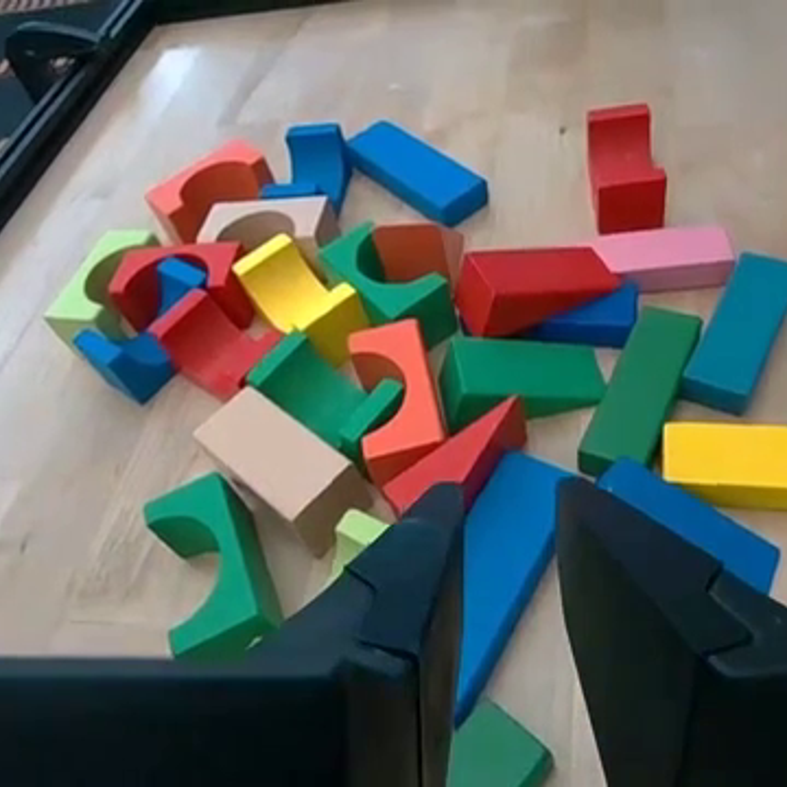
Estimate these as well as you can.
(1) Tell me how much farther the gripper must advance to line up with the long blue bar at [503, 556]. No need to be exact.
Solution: About 104 millimeters along the axis.
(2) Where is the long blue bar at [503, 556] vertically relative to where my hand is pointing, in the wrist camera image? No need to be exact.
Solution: 71 millimeters down in the wrist view.
